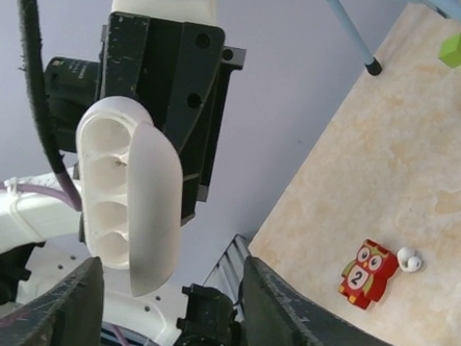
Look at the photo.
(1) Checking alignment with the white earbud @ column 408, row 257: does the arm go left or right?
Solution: Right.
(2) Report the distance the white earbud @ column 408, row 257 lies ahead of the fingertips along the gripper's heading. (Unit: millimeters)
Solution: ~174 mm.
